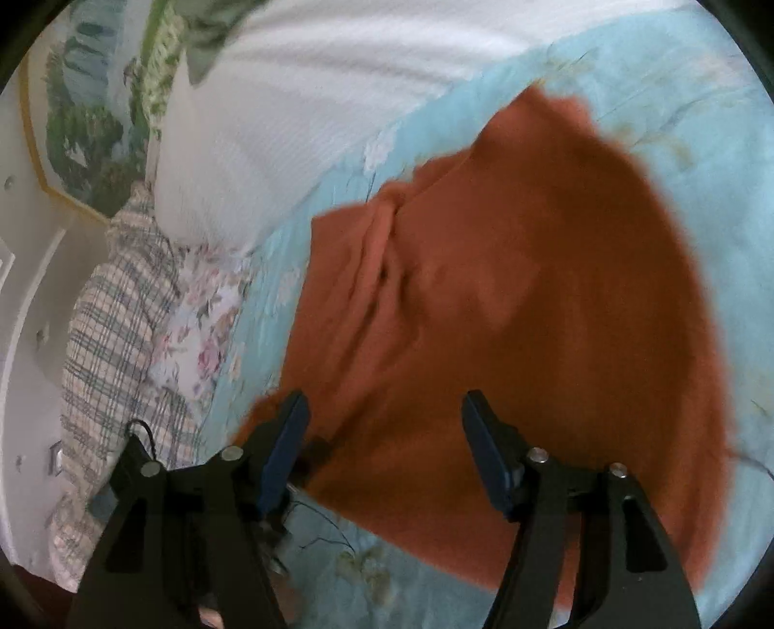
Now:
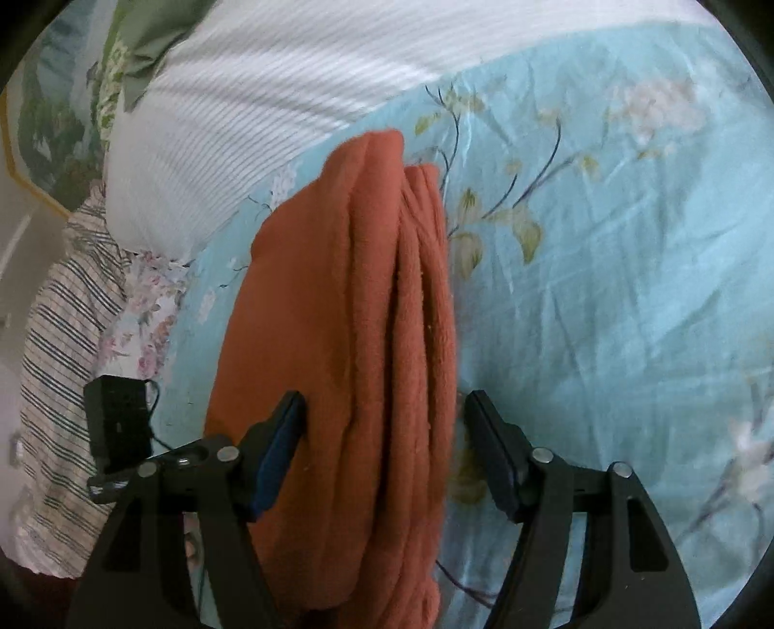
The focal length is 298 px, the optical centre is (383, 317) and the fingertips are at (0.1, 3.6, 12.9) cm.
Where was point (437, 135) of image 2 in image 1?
[561, 90]
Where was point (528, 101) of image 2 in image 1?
[629, 65]
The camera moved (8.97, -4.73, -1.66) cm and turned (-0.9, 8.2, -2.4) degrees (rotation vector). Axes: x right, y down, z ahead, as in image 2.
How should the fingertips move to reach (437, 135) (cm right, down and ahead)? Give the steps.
In image 1: (561, 90)
Lens distortion: too large to triangulate
Depth ≈ 19.3 cm
Right of the camera ≈ 4.1 cm
Down from the camera ≈ -13.8 cm
Offset = (right, down, depth) - fingertips = (4.1, -13.8, 19.3) - (0.1, 3.6, 12.9) = (4.0, -17.4, 6.4) cm
Would the fingertips close on that exact spot? no
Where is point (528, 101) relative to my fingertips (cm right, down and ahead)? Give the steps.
In image 1: (629, 65)
Lens distortion: too large to triangulate
Depth ≈ 14.1 cm
Right of the camera ≈ 9.6 cm
Down from the camera ≈ -14.4 cm
Offset = (right, down, depth) - fingertips = (9.6, -14.4, 14.1) - (0.1, 3.6, 12.9) = (9.5, -18.0, 1.2) cm
Would the fingertips close on that exact spot? no
